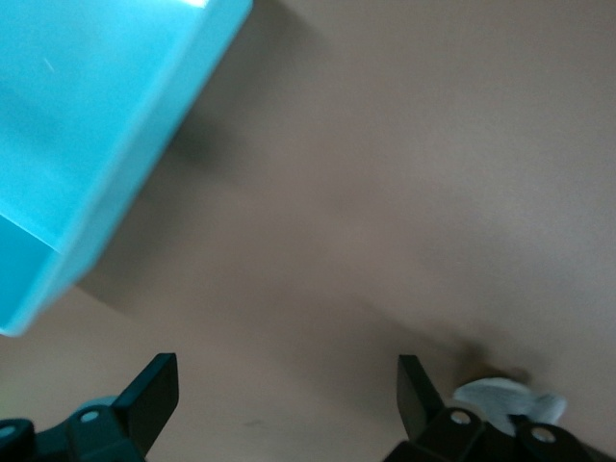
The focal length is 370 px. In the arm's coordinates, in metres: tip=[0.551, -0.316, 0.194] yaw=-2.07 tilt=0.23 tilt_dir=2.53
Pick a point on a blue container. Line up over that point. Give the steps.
Blue container: pixel (101, 77)
Going straight down, the gripper lands at: (304, 237)
Gap right in the picture ≈ -0.166 m
Gap up in the picture ≈ 0.144 m
Picture right, in the arm's axes = (cos(yaw), sin(yaw)) = (cos(-2.07), sin(-2.07)) = (-0.479, -0.878)
Picture up, in the arm's axes = (-sin(yaw), cos(yaw)) = (0.878, -0.479)
Move = gap right × picture right + gap up × picture up = -0.166 × (-0.479, -0.878) + 0.144 × (0.878, -0.479) = (0.206, 0.077) m
Goal = tip + move = (0.551, -0.316) + (0.206, 0.077) = (0.757, -0.239) m
Distance to move = √(0.206² + 0.077²) = 0.220 m
Lined up to begin with (within 0.02 m)? 0.220 ≥ 0.02, so no
